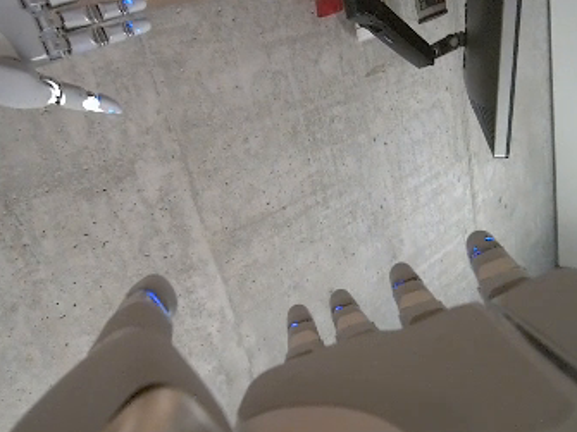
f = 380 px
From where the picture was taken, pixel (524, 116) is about 1884mm away.
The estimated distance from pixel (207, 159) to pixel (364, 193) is 573mm.
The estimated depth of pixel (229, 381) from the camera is 1049mm.
